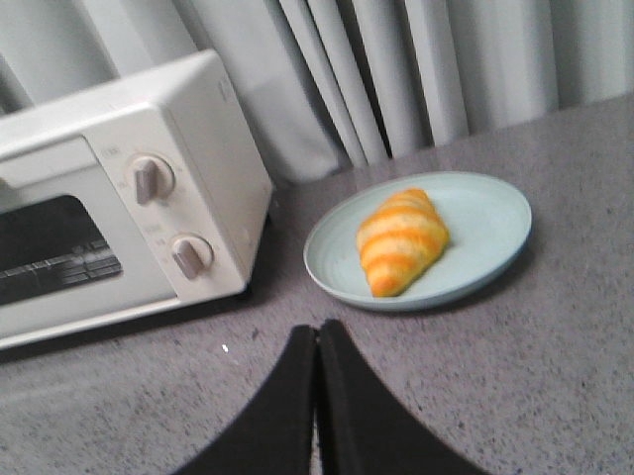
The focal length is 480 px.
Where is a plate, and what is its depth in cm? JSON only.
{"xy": [485, 212], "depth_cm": 45.5}
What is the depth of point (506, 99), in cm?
63.9
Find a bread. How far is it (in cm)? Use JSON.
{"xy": [403, 237], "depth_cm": 40.3}
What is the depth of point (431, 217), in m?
0.42
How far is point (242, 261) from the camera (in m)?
0.43
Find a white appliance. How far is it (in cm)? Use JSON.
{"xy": [135, 183], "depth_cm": 36.7}
